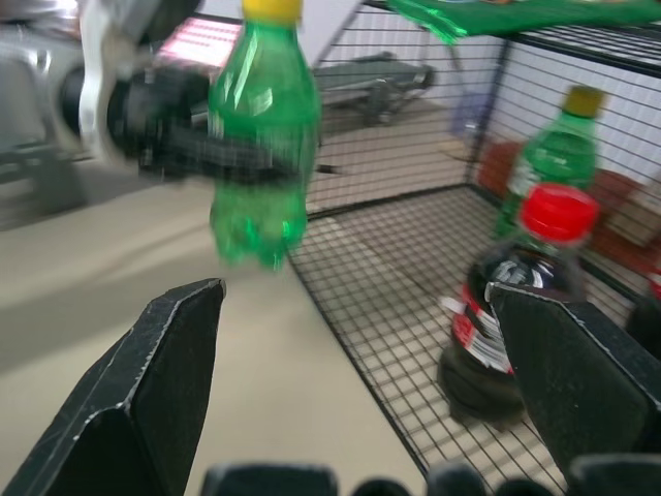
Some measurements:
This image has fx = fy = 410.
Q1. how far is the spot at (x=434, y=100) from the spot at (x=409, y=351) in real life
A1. 0.571 meters

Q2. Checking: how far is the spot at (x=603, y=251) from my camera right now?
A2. 0.392 meters

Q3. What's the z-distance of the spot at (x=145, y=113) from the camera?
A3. 0.207 meters

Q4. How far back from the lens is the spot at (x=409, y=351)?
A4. 0.306 meters

